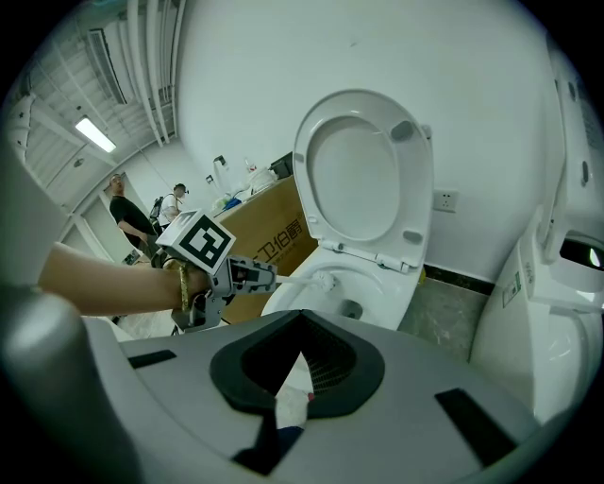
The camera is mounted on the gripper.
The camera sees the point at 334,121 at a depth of 10 inches.
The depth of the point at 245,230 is 21 inches.
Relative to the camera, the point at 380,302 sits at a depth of 15 inches.
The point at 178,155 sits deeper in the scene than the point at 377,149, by 91 inches.
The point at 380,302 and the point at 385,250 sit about 7 inches from each other.
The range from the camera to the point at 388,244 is 12 inches.
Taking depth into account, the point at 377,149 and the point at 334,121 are 4 inches apart.
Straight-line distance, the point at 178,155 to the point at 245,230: 157 inches.
